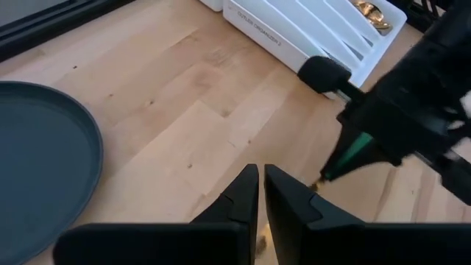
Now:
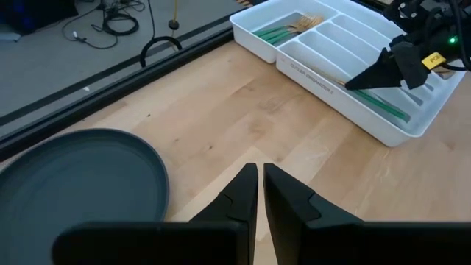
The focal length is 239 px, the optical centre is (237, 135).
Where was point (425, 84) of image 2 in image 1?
[366, 39]
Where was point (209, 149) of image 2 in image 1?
[149, 105]
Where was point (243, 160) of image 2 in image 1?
[188, 115]
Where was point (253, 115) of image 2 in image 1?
[198, 67]
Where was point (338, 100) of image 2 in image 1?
[286, 52]
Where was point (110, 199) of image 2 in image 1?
[32, 163]
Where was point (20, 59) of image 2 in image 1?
out of view
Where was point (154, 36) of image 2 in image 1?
out of view
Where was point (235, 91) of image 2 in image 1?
[178, 41]
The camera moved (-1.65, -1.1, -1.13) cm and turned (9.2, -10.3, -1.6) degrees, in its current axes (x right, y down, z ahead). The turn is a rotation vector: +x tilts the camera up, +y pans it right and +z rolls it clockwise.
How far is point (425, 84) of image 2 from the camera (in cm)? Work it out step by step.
Match in image 1: (366, 39)
Lens distortion: small
Without the rotation = (366, 39) rotated by (-9.2, 10.3, 1.6) degrees = (422, 77)
Disparity in y = 77 - 84 = -7 px, too small to triangulate
Depth ≈ 45.9 cm
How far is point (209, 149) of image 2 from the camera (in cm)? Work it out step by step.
Match in image 1: (149, 105)
Lens distortion: small
Without the rotation = (149, 105) rotated by (-9.2, 10.3, 1.6) degrees = (196, 142)
Disparity in x = 196 - 209 = -13 px
Pixels from centre = 196 - 237 = -41 px
Depth = (focal length · move right - pixels from centre · move ahead) / disparity = (239 · (-1.65) - (-41) · (-1.13)) / (-13) = (-394.35 - 46.33) / (-13) = -440.68 / (-13) = 33.9 cm
